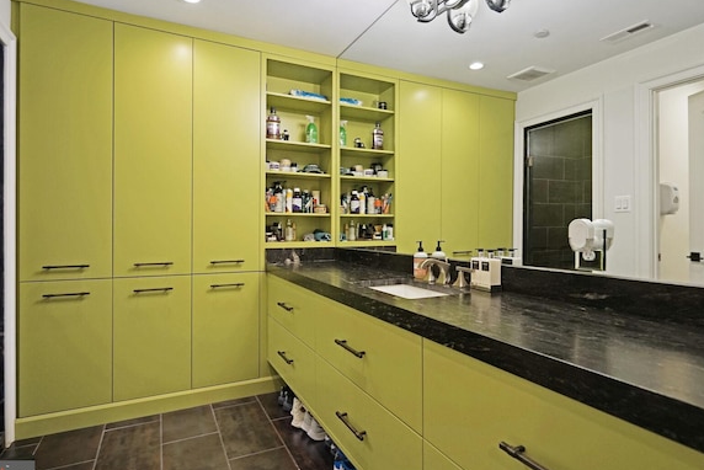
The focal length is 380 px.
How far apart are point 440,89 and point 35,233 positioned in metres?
2.31

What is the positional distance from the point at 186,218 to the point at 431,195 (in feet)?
4.88

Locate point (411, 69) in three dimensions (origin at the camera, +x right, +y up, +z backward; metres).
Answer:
(0.34, 0.96, -2.20)

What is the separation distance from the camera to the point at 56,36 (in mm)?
2021

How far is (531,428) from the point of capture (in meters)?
0.77

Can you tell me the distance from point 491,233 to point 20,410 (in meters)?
2.57

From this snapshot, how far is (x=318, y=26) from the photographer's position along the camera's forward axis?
235 cm

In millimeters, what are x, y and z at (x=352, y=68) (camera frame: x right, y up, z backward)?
(3, 1164, -2645)

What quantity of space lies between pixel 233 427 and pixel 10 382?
1.16 metres

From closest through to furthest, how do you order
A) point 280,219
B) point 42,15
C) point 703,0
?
1. point 703,0
2. point 42,15
3. point 280,219

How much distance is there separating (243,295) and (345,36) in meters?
1.83

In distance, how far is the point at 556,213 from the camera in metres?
1.43

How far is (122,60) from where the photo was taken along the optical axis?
2174 mm

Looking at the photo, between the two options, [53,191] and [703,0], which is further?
[53,191]

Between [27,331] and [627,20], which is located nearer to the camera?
[627,20]

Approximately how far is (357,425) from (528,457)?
76 centimetres

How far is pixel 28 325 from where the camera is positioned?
6.63ft

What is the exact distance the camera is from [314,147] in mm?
2757

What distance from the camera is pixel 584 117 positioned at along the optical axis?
4.24 feet

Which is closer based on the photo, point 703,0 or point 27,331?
point 703,0

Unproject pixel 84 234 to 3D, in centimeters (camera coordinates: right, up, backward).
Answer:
(-151, 0, -212)

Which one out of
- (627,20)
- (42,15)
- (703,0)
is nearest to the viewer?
(703,0)

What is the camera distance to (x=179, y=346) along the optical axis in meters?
2.36
